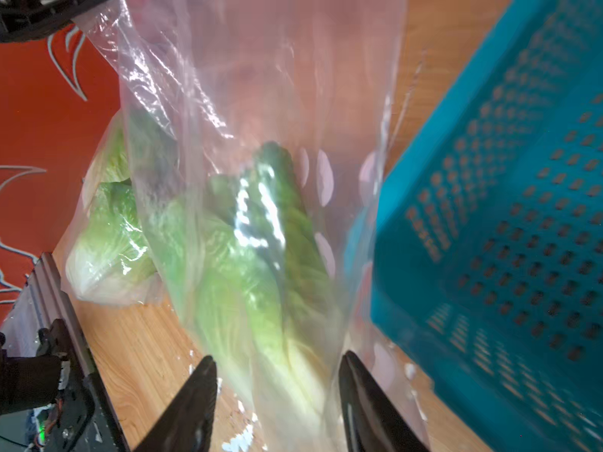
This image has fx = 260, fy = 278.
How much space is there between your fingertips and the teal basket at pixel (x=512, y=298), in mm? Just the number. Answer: 173
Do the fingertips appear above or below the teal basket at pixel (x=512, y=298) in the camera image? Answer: below
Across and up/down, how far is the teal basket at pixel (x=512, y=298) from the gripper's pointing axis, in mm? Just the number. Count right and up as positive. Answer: [155, -31]
